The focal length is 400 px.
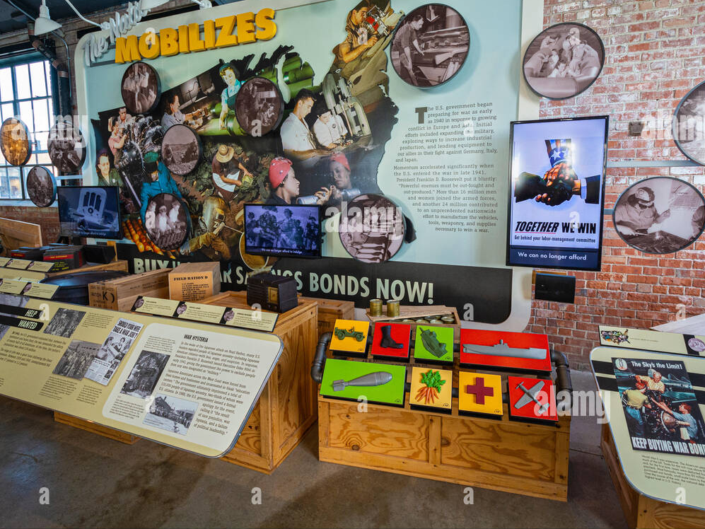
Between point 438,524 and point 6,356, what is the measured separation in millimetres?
2623

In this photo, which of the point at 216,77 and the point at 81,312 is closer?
the point at 81,312

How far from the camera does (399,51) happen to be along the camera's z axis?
2.97 m

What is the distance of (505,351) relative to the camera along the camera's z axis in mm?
2125

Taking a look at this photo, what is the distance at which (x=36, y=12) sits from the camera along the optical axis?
19.4ft

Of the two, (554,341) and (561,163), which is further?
(554,341)

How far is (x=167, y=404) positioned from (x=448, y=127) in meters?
2.55

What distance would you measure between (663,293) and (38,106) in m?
9.14

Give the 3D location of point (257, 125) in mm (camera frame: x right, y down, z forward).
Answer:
(-847, -1248, 3546)

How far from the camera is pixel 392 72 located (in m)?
3.04

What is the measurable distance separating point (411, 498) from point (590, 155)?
237cm

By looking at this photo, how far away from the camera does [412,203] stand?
315 cm

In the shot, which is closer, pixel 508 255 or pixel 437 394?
pixel 437 394

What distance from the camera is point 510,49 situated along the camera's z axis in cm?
272

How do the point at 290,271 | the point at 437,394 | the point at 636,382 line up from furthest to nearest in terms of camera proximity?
the point at 290,271
the point at 437,394
the point at 636,382

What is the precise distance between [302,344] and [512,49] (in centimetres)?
249

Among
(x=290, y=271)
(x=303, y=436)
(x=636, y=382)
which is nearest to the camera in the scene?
(x=636, y=382)

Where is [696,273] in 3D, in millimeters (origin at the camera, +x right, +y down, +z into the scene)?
(2865, 70, 3222)

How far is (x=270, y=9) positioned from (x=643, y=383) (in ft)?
12.3

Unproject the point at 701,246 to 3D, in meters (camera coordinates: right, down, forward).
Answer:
(2.89, -0.15, 3.19)

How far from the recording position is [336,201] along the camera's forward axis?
3.38 m

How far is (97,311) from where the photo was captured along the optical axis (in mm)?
2396

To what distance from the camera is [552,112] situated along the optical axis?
3.52 m
